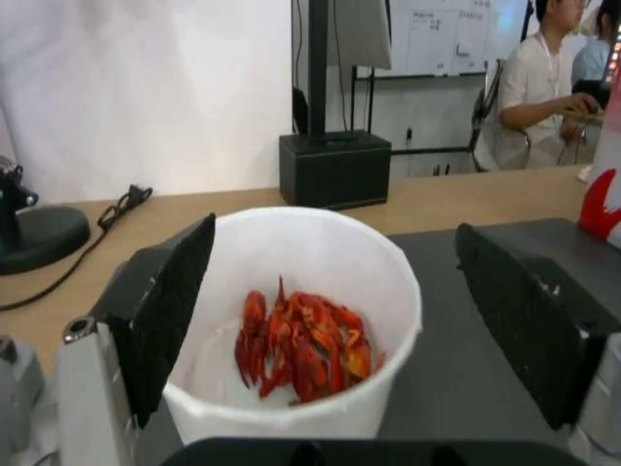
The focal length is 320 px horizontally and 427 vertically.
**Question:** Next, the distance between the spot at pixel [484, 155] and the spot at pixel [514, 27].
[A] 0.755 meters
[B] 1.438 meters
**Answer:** B

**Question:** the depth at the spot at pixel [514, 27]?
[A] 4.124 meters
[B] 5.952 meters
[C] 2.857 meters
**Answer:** C

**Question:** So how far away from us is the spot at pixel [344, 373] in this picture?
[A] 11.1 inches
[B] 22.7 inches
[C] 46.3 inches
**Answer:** A

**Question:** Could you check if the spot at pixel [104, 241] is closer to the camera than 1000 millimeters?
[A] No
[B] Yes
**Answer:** B

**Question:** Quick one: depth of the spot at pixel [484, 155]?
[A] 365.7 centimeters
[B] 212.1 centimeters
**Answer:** B

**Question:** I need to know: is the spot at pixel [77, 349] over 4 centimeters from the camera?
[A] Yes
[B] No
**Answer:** A

